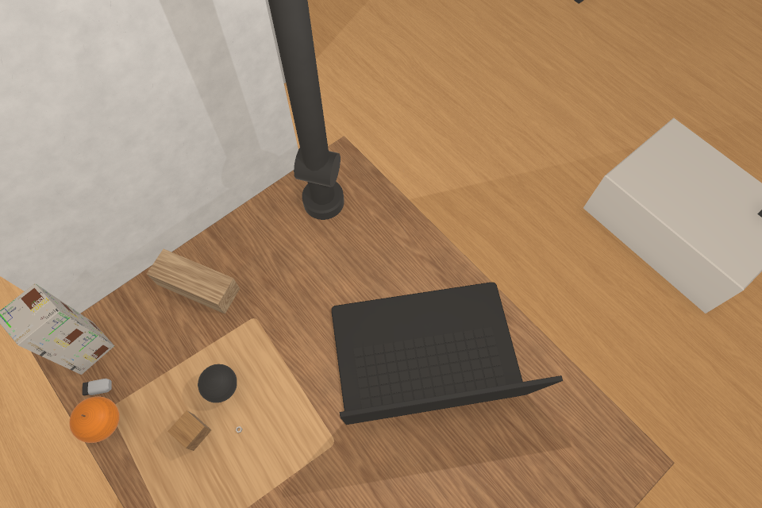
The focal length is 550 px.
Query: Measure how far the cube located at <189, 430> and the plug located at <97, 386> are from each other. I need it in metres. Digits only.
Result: 0.202
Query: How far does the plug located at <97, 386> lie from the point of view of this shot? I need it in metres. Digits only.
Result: 0.981
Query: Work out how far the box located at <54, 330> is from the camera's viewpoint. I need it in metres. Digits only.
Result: 0.872
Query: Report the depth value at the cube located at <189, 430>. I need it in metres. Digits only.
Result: 0.924
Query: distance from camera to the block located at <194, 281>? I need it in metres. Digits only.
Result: 1.030
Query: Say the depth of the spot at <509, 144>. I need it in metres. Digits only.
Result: 2.220
